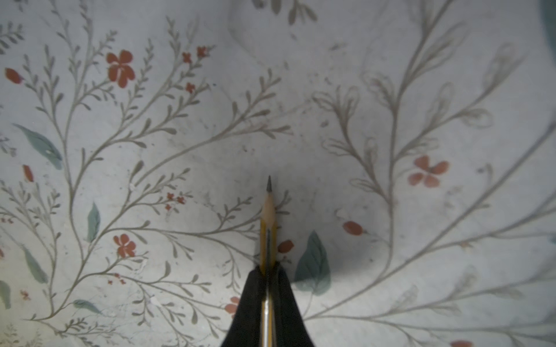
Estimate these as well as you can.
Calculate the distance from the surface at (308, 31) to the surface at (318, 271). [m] 0.091 m.
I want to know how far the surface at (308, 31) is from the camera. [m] 0.065 m.
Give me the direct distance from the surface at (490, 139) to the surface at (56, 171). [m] 0.195 m.
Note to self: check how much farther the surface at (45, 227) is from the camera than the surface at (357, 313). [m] 0.031 m.
